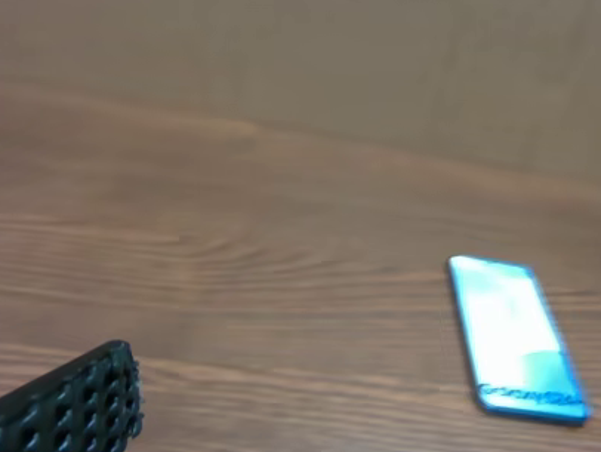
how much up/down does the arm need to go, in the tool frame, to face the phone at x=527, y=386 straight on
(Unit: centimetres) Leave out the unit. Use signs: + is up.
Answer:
-18
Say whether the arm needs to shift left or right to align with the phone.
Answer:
right
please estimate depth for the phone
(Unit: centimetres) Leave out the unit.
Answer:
32
